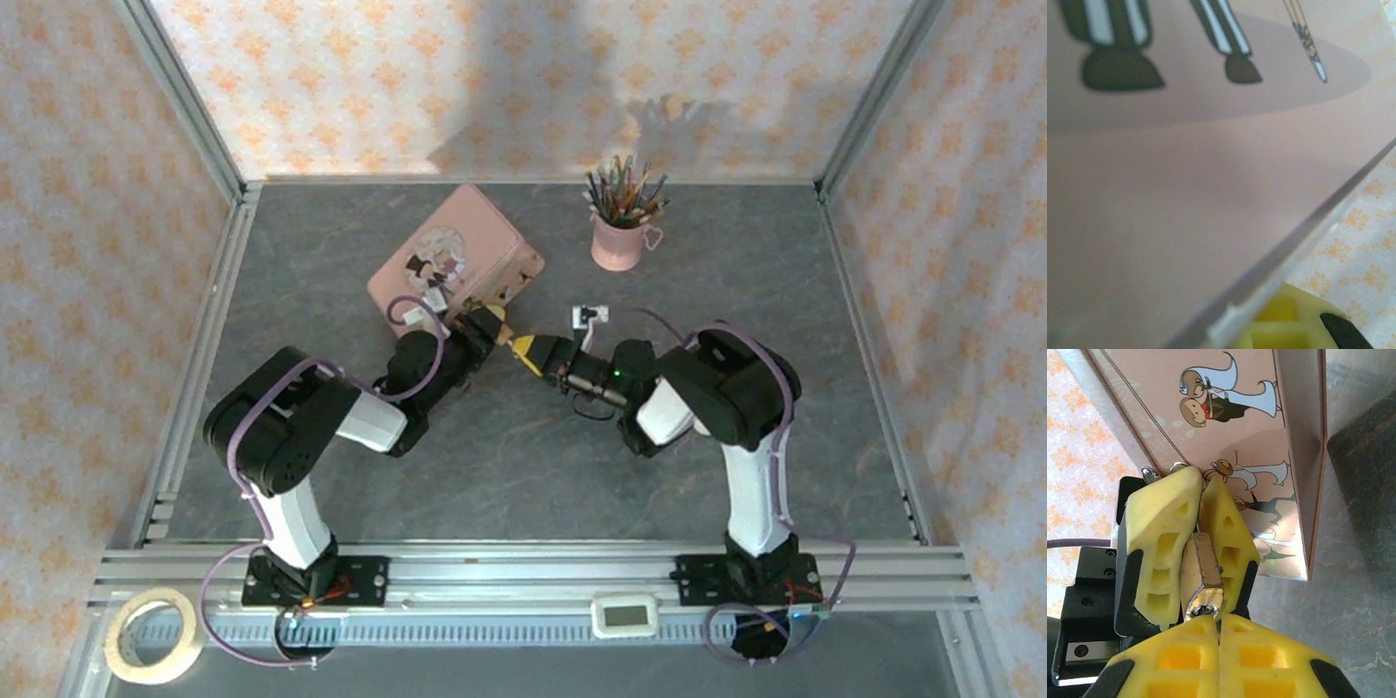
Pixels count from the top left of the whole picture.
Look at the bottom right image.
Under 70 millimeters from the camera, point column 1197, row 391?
Nope.
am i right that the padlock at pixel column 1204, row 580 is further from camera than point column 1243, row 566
Nope.
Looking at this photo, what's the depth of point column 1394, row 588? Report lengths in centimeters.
17 centimeters.
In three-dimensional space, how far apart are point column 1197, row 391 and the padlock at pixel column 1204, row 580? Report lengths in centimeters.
7 centimeters.
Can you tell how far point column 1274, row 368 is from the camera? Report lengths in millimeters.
88 millimeters.
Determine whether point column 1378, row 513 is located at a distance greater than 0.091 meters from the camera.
Yep.
